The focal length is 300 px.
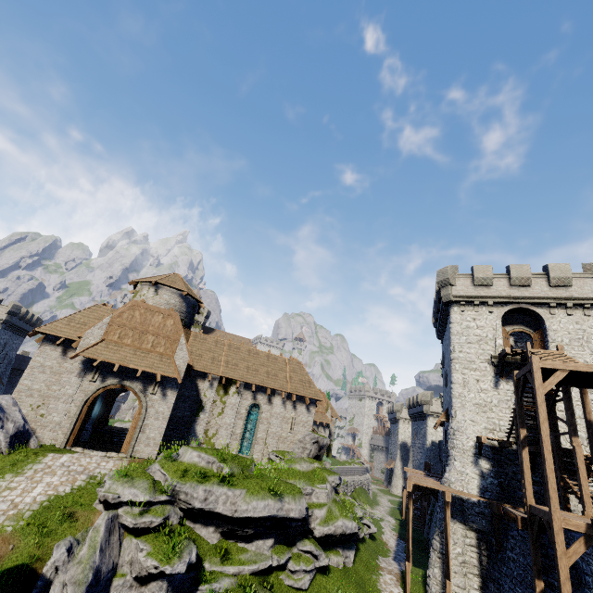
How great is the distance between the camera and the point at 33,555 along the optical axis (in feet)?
32.9

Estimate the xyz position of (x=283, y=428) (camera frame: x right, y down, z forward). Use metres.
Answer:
(-1.04, 10.98, 24.66)

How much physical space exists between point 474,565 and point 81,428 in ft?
80.1

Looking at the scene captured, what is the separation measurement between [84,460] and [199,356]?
9.85 metres

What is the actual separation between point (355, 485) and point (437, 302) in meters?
26.5

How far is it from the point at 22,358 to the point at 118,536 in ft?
213

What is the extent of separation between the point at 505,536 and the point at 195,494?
17.2 meters

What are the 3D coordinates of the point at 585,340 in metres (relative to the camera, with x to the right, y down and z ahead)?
(20.55, 3.13, 21.11)

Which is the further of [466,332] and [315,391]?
[315,391]

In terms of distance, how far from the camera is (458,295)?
2498 cm

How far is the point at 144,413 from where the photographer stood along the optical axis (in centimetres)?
1820

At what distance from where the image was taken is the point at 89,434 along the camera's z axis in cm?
2367

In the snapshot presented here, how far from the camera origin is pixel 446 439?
2652 centimetres

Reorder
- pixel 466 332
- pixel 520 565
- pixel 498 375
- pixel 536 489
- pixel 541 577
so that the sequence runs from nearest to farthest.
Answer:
pixel 541 577 → pixel 520 565 → pixel 536 489 → pixel 498 375 → pixel 466 332

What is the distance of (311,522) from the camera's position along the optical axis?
16672mm

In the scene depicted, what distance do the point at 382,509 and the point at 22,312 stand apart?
6318 cm

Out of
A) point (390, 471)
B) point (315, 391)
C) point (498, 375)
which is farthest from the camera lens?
point (390, 471)

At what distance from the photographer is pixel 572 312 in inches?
865

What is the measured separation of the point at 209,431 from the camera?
22328mm

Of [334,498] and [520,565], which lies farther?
[334,498]

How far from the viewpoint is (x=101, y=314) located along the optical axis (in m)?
22.6

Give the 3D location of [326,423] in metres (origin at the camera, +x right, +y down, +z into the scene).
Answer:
(4.60, 19.44, 45.25)

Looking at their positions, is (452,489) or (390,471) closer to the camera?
(452,489)
